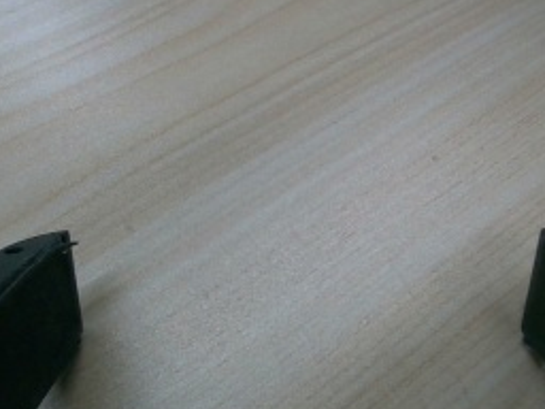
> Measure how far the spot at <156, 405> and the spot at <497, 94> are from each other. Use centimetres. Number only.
11.8
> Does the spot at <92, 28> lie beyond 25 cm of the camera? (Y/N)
N
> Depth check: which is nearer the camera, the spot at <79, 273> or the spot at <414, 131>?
spot at <79, 273>
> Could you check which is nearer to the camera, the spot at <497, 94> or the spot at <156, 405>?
spot at <156, 405>
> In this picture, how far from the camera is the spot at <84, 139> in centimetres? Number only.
12.0
